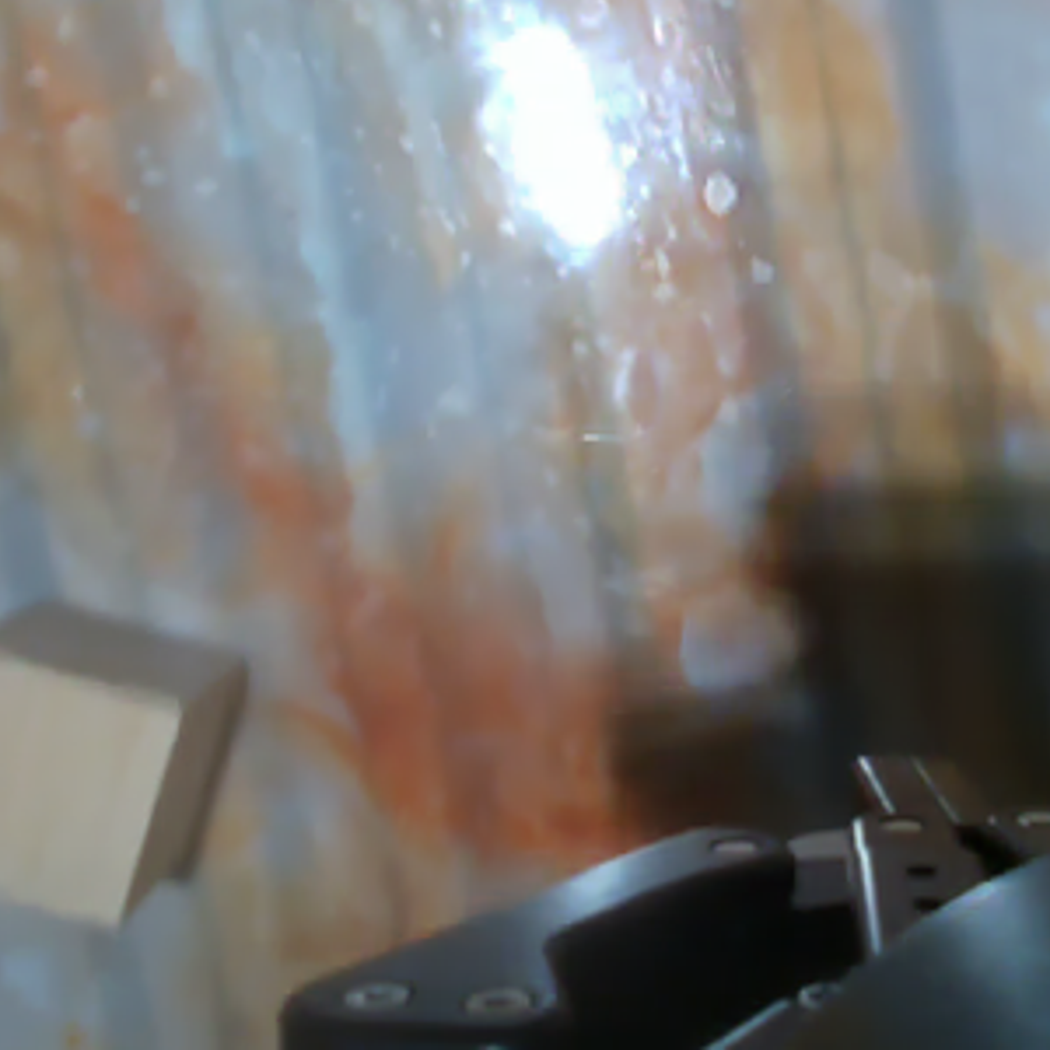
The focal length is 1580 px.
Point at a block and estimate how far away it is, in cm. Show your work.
Pixel: (78, 740)
Edges: (33, 905), (113, 622)
Apparent size = √((113 - 33)² + (905 - 622)²) = 294 px
Real size ≈ 6.4 cm
Depth = focal length × real size / apparent size = 1580 × 6.4 / 294 = 34.4 cm
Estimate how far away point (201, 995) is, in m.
0.385
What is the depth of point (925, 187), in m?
0.369
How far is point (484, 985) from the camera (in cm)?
12.0
